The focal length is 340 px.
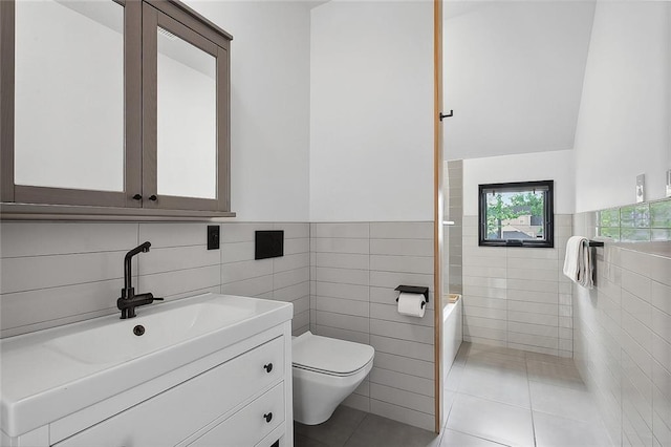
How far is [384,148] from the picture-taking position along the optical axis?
2.14 metres

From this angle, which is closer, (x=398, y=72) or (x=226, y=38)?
(x=226, y=38)

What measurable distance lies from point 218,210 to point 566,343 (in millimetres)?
3248

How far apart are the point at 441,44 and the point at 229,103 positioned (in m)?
1.32

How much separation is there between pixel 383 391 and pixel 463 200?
7.30 ft

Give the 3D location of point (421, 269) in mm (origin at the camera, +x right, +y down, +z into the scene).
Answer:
(509, 268, 2018)

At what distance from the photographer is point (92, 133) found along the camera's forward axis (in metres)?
1.14

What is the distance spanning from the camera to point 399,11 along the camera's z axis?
82.4 inches

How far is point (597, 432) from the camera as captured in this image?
6.52 ft

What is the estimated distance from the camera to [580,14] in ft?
7.61

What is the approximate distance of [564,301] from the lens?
3096mm

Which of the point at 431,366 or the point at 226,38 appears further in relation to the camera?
the point at 431,366

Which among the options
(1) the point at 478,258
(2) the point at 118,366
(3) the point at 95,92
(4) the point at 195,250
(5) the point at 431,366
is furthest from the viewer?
(1) the point at 478,258

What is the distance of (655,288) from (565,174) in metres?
2.19

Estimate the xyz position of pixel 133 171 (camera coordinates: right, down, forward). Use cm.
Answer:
(-73, -19, 124)

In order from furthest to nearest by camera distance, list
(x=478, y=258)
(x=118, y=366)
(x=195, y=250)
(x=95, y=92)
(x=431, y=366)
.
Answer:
(x=478, y=258), (x=431, y=366), (x=195, y=250), (x=95, y=92), (x=118, y=366)

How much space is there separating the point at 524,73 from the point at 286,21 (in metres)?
1.88

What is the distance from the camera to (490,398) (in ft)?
7.84

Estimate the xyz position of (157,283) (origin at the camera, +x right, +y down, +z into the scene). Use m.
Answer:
(-0.73, 0.25, 1.41)

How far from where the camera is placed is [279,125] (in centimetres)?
210

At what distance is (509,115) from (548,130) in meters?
0.37

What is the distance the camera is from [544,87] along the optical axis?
2.74 metres
